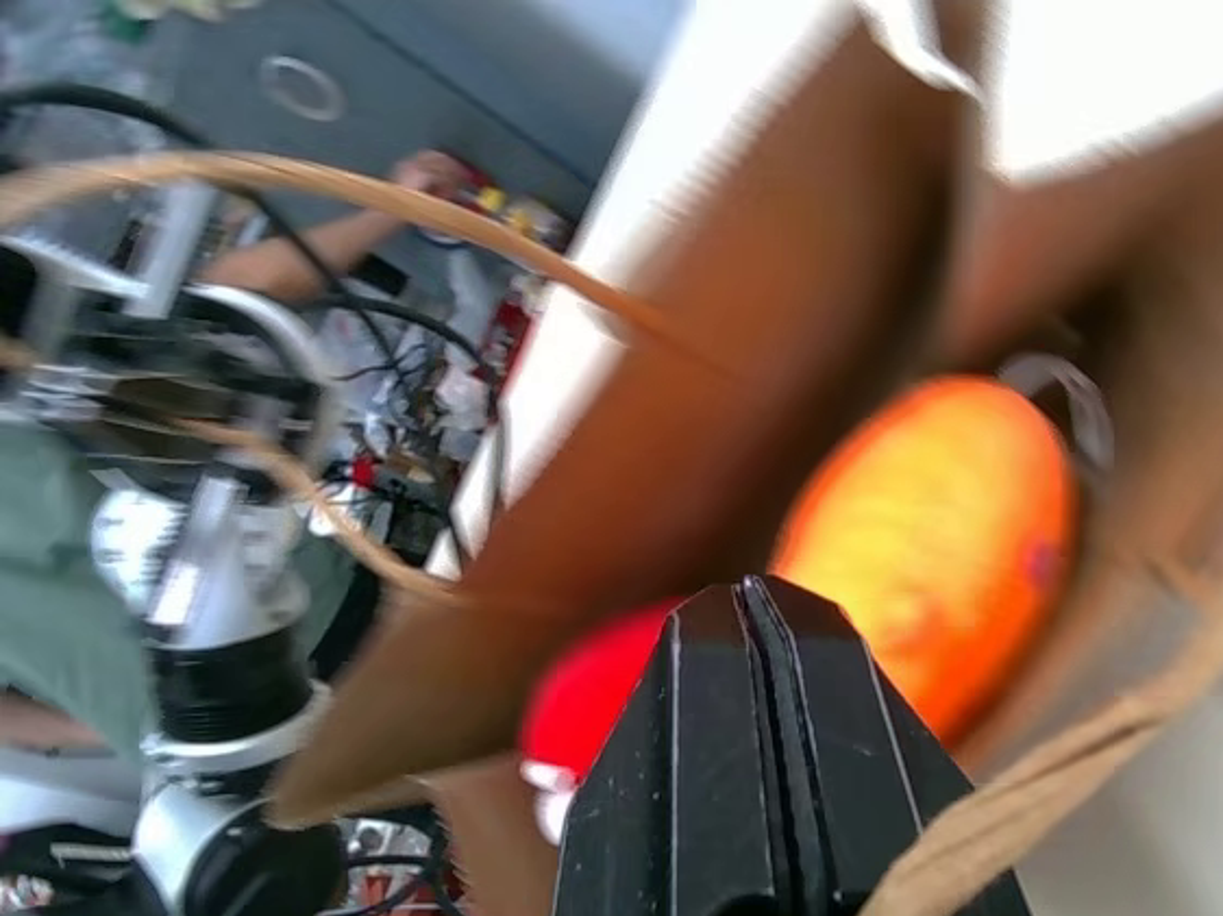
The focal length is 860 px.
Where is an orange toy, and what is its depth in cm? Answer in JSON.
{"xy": [930, 527], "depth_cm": 15.5}
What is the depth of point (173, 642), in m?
0.30
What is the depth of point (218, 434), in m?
0.25
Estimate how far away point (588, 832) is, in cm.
6.2
